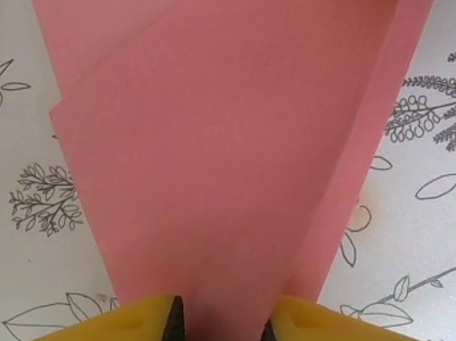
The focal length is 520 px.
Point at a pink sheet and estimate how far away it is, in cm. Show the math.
Location: (229, 84)
Edges: (60, 137), (414, 47)
Span in the image = sqrt((414 - 60)^2 + (137 - 47)^2) = 365 px
Physical span: about 8.6 cm
Depth = focal length * physical span / span in the image = 520 * 8.6 / 365 = 12.3 cm
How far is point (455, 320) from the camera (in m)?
0.120
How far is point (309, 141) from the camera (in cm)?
11.9
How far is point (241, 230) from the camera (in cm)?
12.0
